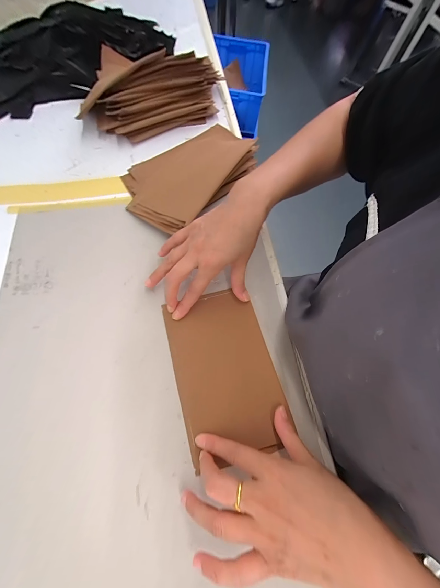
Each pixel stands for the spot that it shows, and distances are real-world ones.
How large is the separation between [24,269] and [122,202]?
170mm

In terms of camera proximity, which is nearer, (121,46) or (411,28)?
(121,46)

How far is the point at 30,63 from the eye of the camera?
0.456m

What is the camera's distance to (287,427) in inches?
9.22

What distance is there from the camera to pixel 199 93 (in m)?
0.434

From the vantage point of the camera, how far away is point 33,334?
283mm

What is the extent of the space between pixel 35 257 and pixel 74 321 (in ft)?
0.397

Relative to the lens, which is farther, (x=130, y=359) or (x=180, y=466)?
(x=130, y=359)

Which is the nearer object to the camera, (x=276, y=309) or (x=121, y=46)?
(x=276, y=309)

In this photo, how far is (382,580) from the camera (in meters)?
0.144

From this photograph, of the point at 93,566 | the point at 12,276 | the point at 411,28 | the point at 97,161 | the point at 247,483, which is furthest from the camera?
the point at 411,28

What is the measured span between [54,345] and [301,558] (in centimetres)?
31.4

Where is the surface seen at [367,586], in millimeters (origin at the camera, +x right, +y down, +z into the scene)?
(93, 185, 145)

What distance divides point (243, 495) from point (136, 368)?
0.166 metres

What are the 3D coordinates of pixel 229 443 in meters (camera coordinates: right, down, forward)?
(0.010, 0.145, 0.224)

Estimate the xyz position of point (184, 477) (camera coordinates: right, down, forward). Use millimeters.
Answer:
(-36, 185, 231)

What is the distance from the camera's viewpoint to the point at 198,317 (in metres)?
0.296

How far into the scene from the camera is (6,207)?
1.159 ft

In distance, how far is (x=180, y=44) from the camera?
61.3 cm

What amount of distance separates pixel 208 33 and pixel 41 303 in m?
0.883

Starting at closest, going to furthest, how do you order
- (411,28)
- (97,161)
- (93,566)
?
(93,566) → (97,161) → (411,28)

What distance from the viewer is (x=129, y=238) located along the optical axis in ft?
1.124

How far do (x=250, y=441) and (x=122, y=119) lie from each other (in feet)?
1.758
